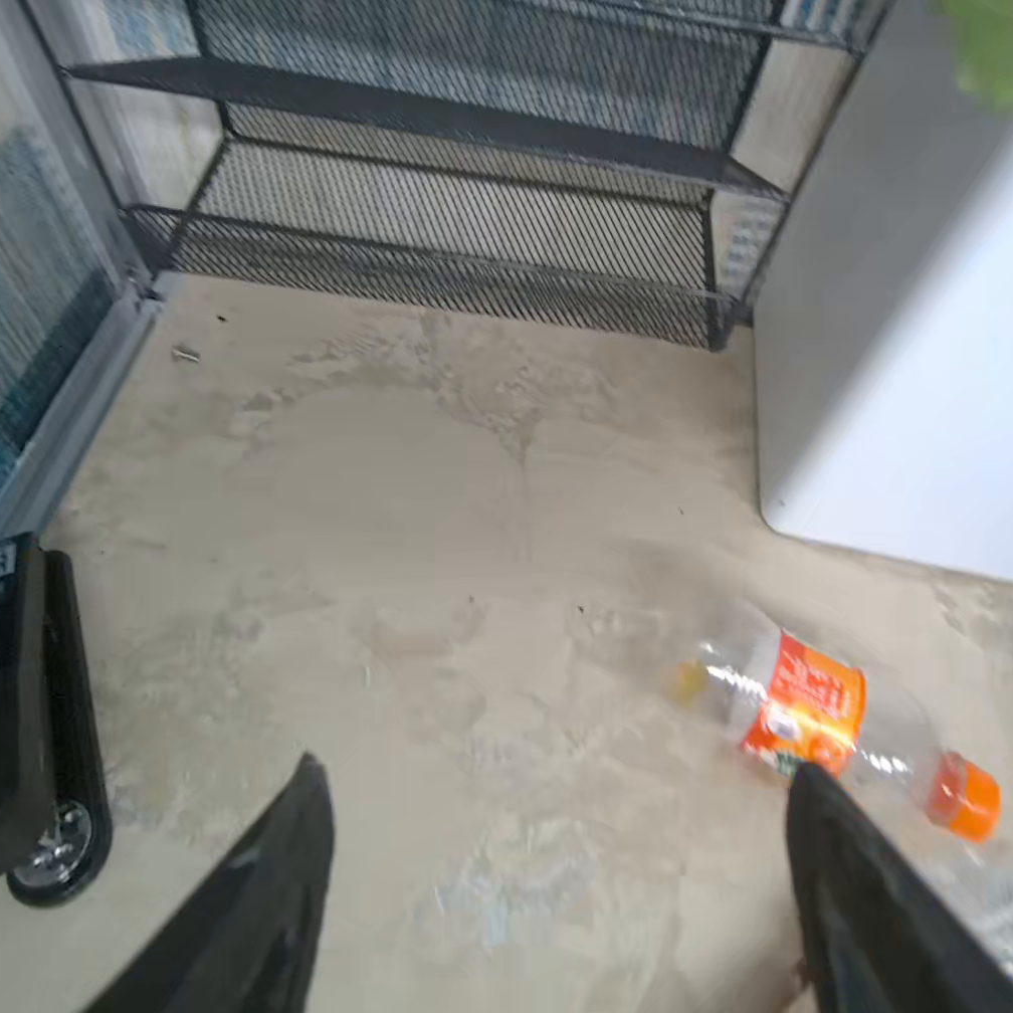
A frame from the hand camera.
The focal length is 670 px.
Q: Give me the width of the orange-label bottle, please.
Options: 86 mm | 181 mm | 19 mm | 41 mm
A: 41 mm
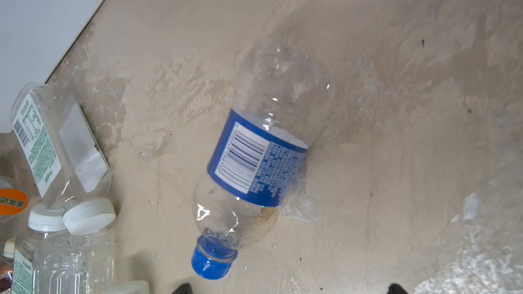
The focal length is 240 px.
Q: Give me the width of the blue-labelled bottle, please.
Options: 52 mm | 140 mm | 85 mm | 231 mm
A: 52 mm
